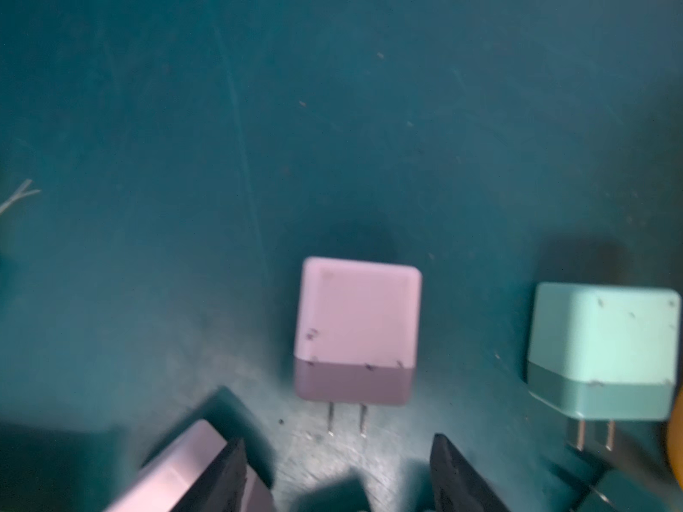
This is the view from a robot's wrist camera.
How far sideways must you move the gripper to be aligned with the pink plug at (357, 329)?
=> Something like 6 millimeters to the right.
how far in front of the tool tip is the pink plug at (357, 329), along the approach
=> That'd be 15 millimeters.
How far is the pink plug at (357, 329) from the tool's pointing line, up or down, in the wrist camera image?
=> 28 millimeters up relative to the gripper axis.
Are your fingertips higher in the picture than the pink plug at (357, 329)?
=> No.
